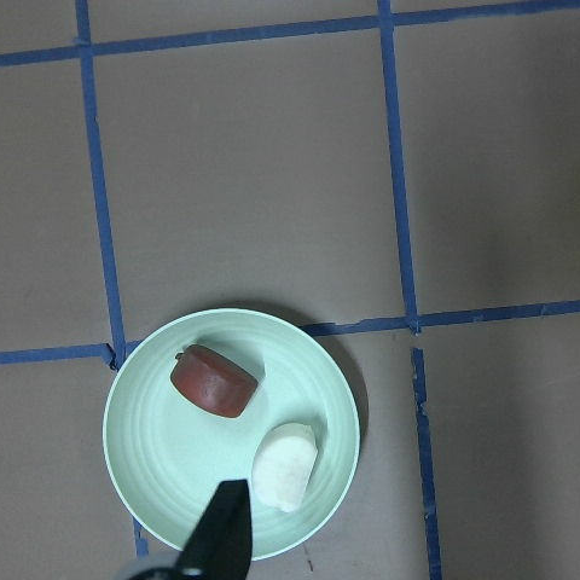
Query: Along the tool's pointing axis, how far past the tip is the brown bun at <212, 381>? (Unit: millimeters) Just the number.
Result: 251
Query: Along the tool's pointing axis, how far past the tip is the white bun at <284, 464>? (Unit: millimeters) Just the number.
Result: 249
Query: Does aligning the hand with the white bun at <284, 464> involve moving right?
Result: no
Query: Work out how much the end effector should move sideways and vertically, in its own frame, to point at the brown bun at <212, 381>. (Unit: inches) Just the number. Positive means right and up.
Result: [-5.3, -1.5]
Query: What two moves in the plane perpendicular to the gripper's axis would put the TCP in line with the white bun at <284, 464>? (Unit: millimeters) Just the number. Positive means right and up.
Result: [-82, -101]
